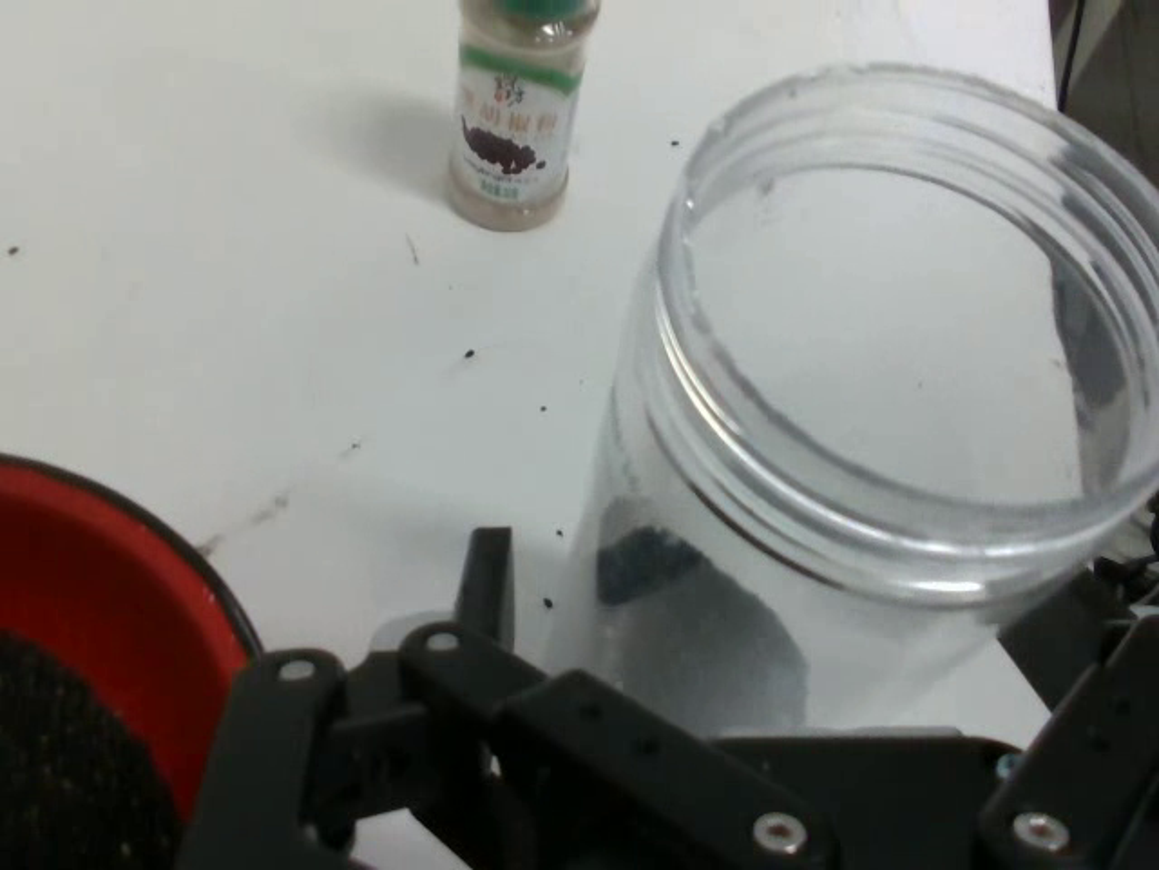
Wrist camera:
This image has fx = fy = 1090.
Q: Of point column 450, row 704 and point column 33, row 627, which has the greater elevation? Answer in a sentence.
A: It's point column 450, row 704.
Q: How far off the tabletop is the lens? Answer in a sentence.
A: It's 27 cm up.
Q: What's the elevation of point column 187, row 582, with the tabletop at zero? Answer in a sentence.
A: It's 6 cm up.
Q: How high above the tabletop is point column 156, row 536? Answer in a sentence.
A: It's 6 cm up.
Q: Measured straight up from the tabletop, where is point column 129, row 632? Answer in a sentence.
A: Its height is 3 cm.
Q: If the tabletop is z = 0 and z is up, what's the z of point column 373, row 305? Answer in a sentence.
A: Its height is 0 cm.
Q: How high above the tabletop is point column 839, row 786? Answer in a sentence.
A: It's 16 cm up.
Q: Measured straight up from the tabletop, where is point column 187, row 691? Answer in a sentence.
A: It's 4 cm up.
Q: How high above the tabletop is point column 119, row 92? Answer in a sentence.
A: It's 0 cm up.
